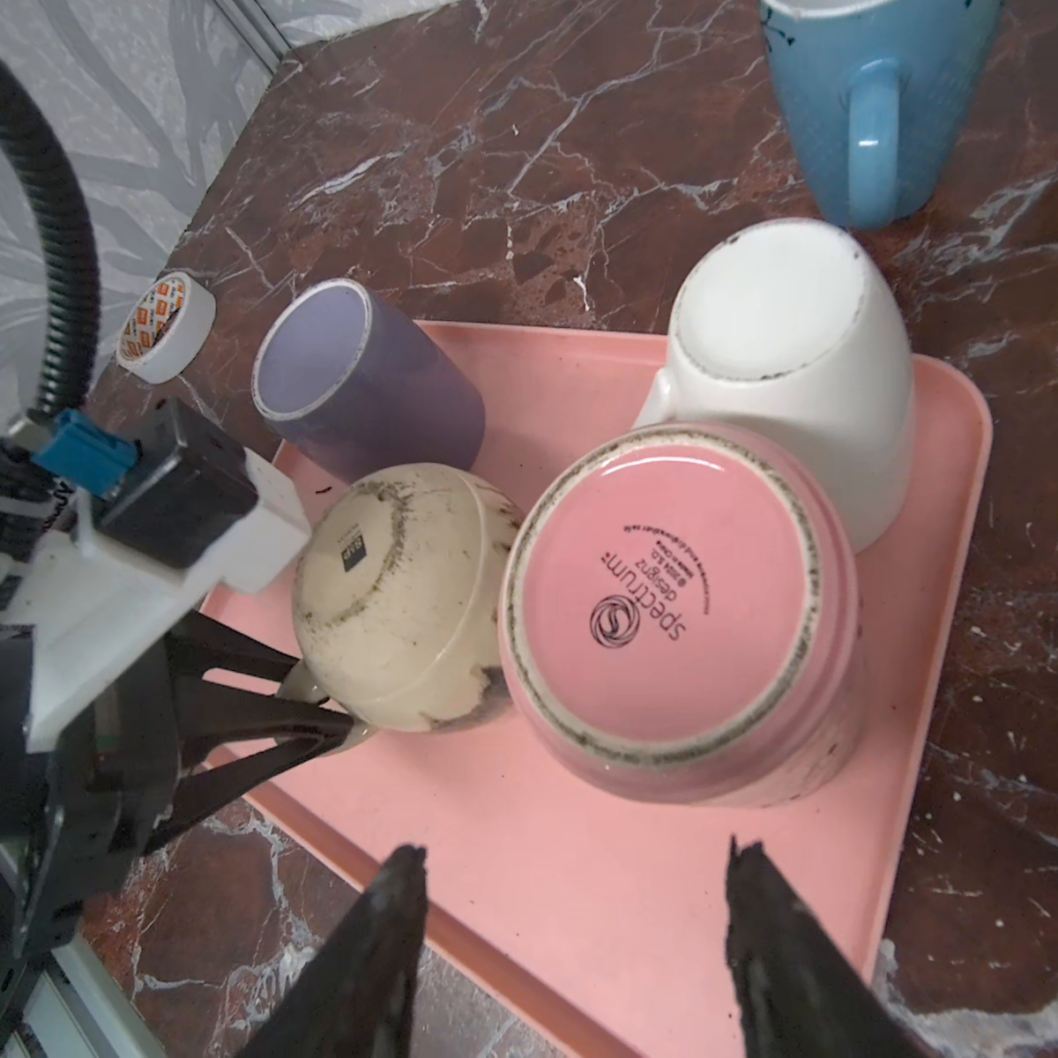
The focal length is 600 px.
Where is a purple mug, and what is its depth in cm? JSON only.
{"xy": [358, 387], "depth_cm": 26.4}
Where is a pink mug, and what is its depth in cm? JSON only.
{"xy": [681, 592], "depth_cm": 13.6}
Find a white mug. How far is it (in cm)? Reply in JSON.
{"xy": [787, 339], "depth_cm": 15.8}
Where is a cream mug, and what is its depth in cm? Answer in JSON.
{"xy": [406, 560], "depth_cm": 20.7}
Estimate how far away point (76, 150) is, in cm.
59.1
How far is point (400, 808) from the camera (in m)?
0.276
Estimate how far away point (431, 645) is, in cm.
20.2
